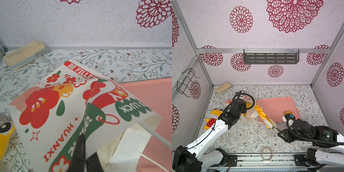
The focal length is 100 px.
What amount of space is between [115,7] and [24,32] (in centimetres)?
42.6

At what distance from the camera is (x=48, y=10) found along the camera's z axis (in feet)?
1.290

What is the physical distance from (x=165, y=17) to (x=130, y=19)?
6.14 inches

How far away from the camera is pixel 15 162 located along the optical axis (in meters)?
0.256

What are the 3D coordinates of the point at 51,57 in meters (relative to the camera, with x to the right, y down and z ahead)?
(-0.164, -0.125, 0.459)

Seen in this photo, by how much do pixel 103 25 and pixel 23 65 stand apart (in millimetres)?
410

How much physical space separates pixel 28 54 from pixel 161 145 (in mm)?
565

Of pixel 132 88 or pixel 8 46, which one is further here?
pixel 8 46

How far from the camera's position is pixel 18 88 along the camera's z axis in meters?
0.371

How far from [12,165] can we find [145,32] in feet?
2.334

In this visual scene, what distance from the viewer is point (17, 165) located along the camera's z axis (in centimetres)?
25.3

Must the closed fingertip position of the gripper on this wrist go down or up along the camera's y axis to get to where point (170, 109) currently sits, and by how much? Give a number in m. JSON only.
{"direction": "down", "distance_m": 0.027}

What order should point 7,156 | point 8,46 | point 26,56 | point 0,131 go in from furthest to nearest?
point 8,46 → point 26,56 → point 7,156 → point 0,131

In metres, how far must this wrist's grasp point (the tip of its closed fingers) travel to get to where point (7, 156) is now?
0.301

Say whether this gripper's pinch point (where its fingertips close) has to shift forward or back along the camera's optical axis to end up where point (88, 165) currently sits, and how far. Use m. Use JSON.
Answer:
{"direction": "back", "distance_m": 0.033}

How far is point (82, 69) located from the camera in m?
0.221

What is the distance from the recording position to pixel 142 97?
14.32 inches

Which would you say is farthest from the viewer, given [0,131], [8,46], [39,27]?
[8,46]

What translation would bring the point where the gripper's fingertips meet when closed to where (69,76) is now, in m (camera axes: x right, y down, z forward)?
(-0.034, -0.069, 0.116)

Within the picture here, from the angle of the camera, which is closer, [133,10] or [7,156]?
[7,156]

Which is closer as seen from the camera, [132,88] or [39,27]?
[132,88]

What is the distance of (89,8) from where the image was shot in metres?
0.399

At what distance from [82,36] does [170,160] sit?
54.3cm

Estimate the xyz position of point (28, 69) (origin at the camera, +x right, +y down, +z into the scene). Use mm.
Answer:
(-255, -67, 420)

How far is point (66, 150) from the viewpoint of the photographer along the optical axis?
9.6 cm

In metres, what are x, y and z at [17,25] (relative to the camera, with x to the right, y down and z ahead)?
(-0.315, -0.258, 0.435)

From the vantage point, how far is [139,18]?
442 millimetres
